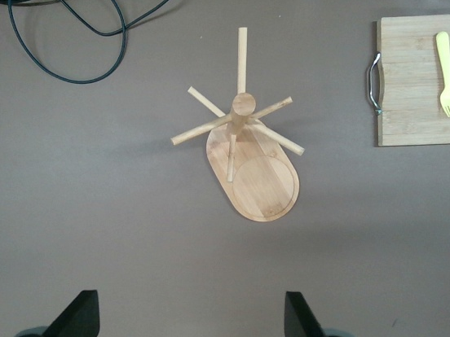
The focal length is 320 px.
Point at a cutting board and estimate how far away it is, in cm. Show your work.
Pixel: (412, 118)
Edge pixels: (423, 16), (423, 144)
Size in pixels = 144 - 16 = 128 px
Actual size ≈ 23.7 cm
Depth = focal length × actual size / size in pixels = 320 × 23.7 / 128 = 59.2 cm
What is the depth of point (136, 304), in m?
0.637
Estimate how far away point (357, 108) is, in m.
0.610
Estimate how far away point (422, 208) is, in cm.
62.0
